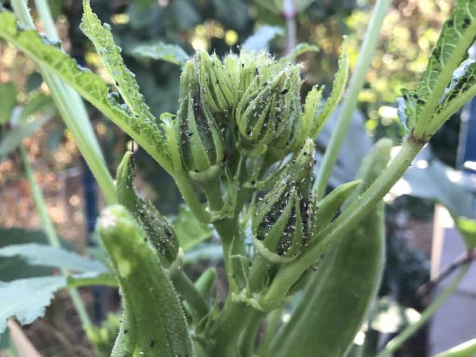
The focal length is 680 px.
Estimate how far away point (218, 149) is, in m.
0.18
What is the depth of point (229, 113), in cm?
18.6
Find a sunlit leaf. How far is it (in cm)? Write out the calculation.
Pixel: (334, 92)
Endpoints: (314, 138), (347, 39)
Apparent span = sqrt((347 - 314)**2 + (138 - 39)**2) = 104 px
Physical span ~ 3.0 cm
Depth = focal length * physical span / apparent span = 680 * 3.0 / 104 = 19.6 cm
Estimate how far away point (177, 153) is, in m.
0.18
